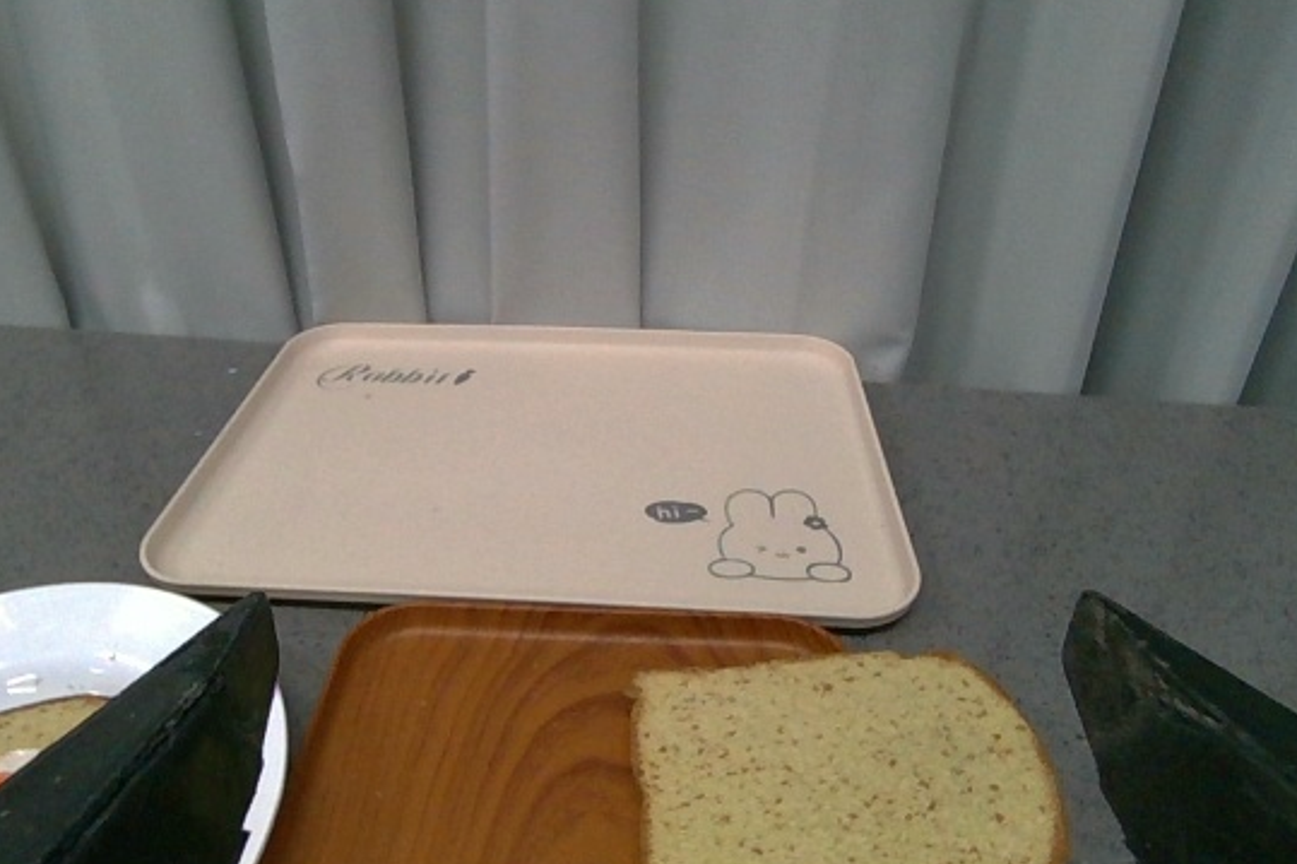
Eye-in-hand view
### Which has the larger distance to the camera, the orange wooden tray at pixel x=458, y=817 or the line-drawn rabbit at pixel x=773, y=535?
line-drawn rabbit

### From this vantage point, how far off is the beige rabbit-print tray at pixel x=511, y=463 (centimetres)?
54.9

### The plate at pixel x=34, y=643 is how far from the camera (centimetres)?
41.1

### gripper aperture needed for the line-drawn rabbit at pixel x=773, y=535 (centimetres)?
5.7

